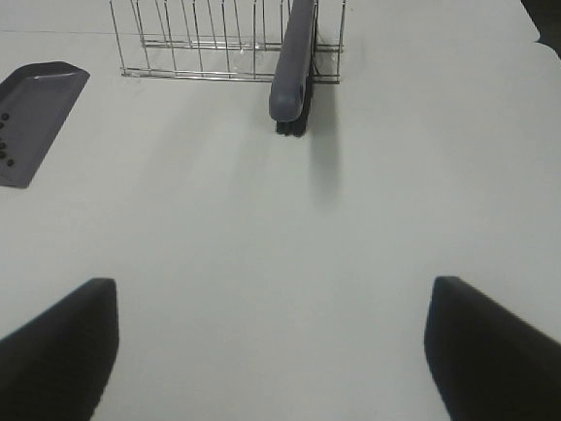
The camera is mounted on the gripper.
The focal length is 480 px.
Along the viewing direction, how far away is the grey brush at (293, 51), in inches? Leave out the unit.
18.1
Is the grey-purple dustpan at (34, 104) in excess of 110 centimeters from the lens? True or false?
false
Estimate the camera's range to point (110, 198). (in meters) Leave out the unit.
0.493
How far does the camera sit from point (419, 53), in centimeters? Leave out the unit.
68.2
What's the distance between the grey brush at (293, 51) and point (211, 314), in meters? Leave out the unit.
0.255
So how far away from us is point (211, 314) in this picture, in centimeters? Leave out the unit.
40.5
